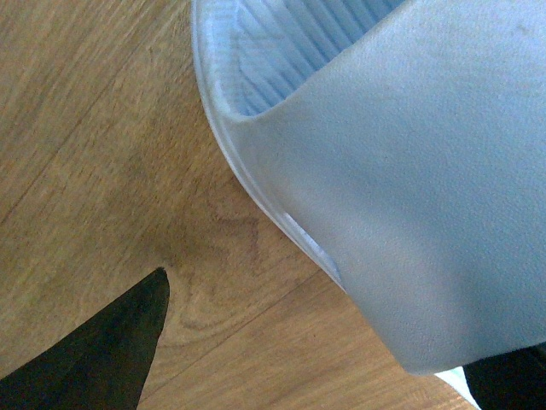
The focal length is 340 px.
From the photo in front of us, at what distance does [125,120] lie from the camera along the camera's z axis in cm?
12.3

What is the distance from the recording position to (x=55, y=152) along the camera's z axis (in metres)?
0.13

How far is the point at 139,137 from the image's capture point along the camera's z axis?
12.5 cm

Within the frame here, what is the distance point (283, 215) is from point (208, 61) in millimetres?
58

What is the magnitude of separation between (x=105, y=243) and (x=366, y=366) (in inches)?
5.25

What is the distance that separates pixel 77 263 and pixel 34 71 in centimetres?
7.7

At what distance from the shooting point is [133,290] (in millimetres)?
84

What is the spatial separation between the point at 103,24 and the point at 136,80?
0.064ft

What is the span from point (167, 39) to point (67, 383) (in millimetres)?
102

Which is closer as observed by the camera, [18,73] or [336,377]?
[18,73]

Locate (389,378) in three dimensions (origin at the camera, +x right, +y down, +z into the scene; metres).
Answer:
(0.058, 0.083, 0.167)

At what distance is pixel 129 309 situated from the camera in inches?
3.04

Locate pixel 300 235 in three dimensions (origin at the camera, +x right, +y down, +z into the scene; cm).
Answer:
(1.1, 1.0, 13.3)

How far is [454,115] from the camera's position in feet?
0.20

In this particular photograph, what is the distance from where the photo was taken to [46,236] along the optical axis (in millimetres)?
142

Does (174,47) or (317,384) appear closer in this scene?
(174,47)

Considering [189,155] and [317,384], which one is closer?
[189,155]

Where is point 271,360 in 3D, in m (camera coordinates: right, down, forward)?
(0.000, 0.073, 0.165)

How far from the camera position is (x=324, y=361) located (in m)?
0.16

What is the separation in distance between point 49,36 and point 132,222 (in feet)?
0.23

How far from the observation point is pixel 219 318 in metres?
0.16
